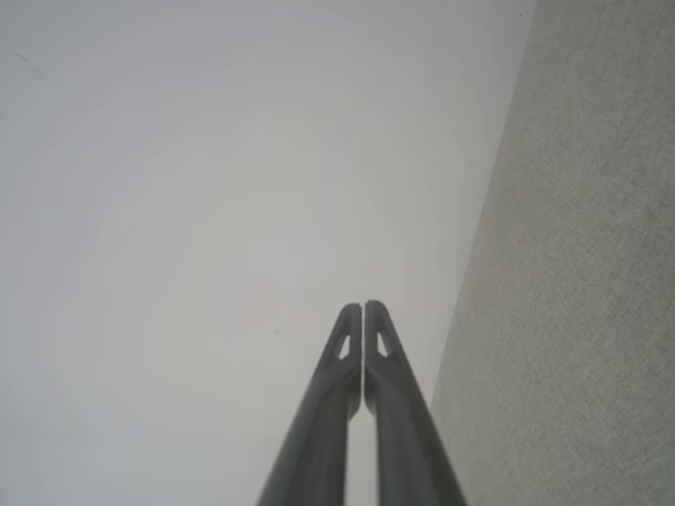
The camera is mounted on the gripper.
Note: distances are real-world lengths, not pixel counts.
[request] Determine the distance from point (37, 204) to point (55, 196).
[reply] I get 3.7 cm.
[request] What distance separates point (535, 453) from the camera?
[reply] 24.4 cm, roughly.
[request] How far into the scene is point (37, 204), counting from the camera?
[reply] 57.0 cm.
